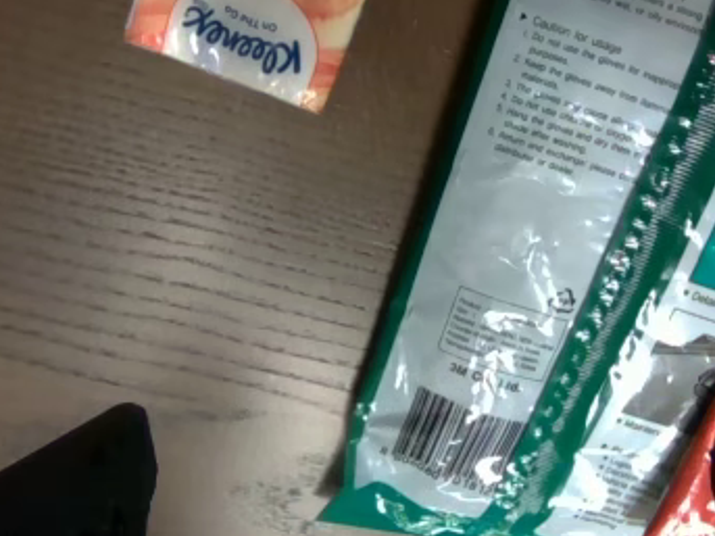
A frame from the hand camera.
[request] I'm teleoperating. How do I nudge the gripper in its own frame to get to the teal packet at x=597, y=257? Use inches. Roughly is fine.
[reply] It's 2 inches right, 1 inch down and 4 inches forward.
